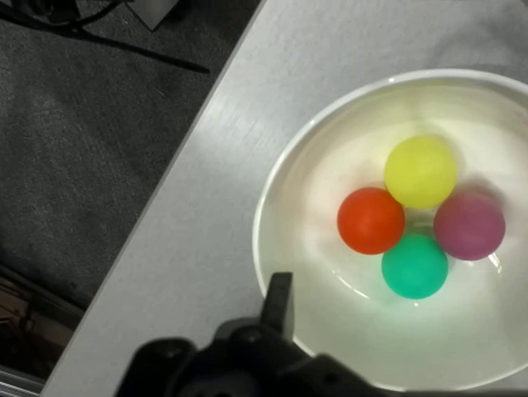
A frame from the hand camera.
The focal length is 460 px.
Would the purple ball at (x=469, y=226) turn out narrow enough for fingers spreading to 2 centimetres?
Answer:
No
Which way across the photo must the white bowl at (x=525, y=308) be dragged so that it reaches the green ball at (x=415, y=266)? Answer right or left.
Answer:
left
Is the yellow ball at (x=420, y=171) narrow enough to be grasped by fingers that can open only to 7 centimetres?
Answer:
Yes
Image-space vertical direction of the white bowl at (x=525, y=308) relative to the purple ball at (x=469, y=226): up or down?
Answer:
down
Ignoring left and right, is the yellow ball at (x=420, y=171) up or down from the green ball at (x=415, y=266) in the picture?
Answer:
up
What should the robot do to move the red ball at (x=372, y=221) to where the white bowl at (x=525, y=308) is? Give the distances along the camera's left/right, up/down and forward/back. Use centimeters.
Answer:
right 8.9, down 5.0 and forward 0.7
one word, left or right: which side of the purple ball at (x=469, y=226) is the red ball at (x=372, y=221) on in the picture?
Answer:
left
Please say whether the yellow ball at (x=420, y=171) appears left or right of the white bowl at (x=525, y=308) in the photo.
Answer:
left
